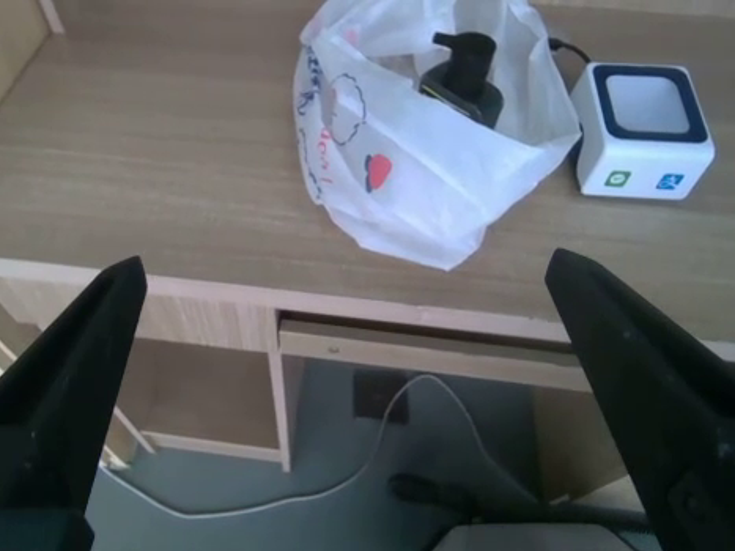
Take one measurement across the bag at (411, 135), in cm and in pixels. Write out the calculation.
Actual span: about 22.7 cm
Opposite edges: (296, 135), (579, 135)
Span in pixels = 579 - 296 = 283 px
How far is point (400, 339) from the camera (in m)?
0.471
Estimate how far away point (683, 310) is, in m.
0.403
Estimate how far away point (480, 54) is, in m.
0.363
